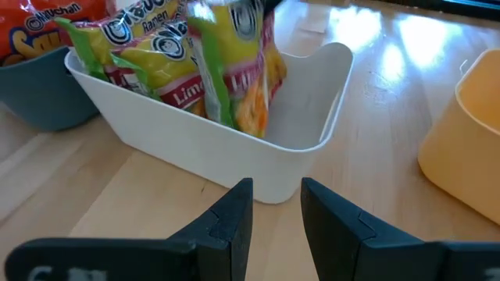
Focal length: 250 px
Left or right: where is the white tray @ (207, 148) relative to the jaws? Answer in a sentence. To bring the tool in line with the white tray, nudge it left.
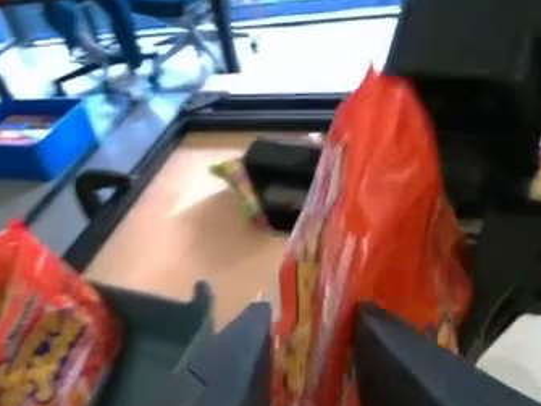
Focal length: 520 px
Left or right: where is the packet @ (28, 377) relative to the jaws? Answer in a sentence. To bring the tool in line with the packet @ (28, 377), nudge it left.
